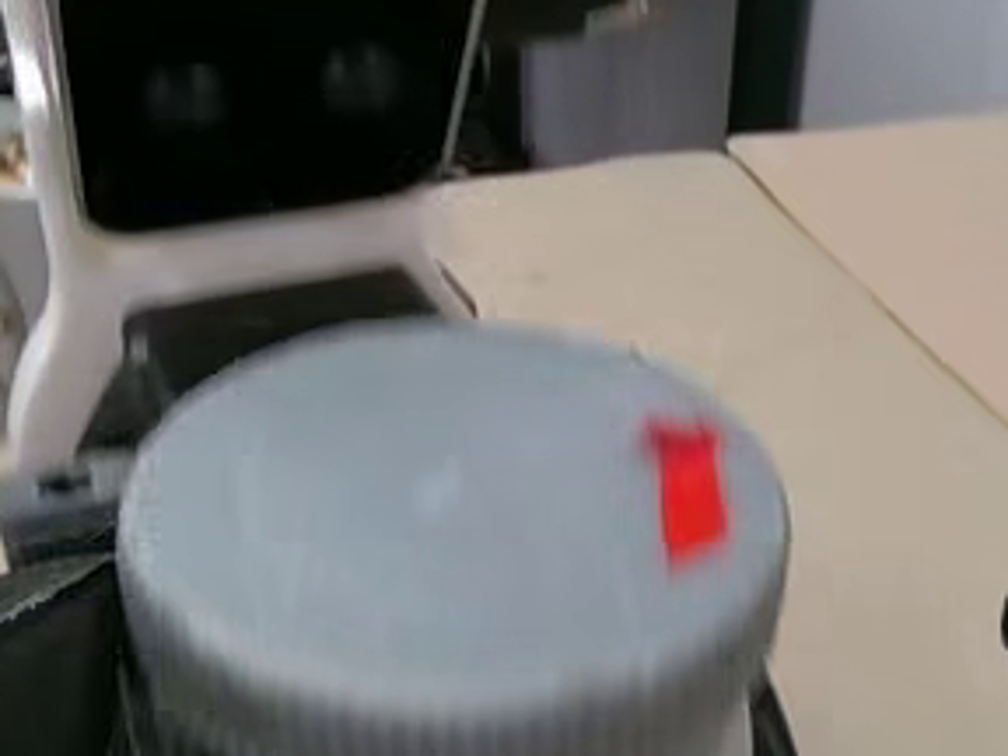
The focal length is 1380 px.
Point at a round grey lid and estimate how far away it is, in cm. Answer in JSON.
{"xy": [446, 565], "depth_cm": 8.8}
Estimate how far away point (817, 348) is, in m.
0.493
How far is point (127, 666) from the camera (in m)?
0.094
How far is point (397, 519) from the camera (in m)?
0.092
